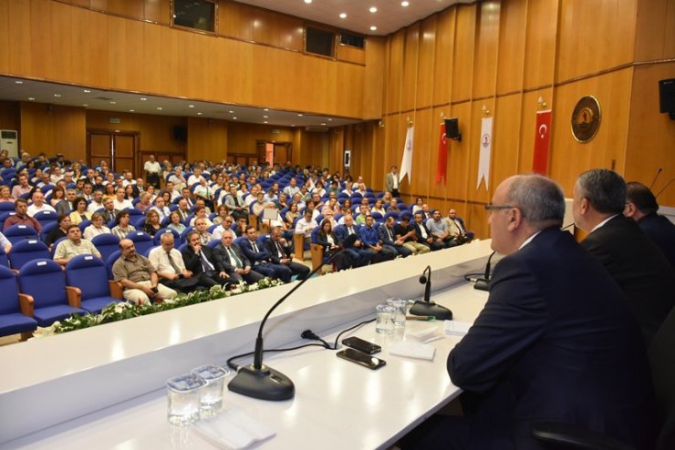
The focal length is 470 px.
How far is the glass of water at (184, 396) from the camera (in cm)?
141.1
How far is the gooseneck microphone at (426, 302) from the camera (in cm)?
252.2
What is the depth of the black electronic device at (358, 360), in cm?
189.1
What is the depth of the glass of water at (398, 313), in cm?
238.7
